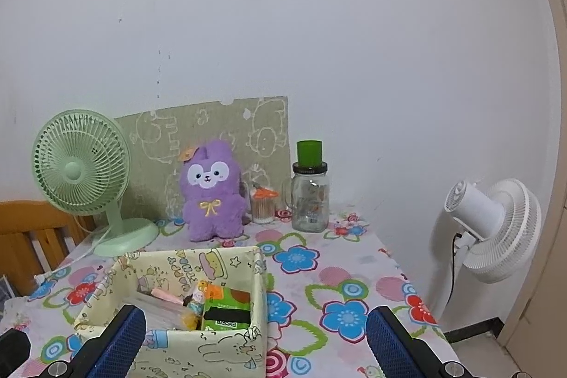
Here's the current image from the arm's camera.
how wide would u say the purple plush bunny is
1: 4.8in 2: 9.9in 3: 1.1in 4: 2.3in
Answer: 1
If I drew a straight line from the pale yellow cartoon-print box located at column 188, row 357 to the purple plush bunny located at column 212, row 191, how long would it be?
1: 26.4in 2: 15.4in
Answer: 2
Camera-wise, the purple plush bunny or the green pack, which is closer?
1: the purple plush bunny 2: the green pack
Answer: 2
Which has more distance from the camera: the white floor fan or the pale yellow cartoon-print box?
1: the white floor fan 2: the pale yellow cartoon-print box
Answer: 1
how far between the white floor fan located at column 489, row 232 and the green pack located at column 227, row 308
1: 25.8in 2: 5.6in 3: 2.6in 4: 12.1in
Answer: 1
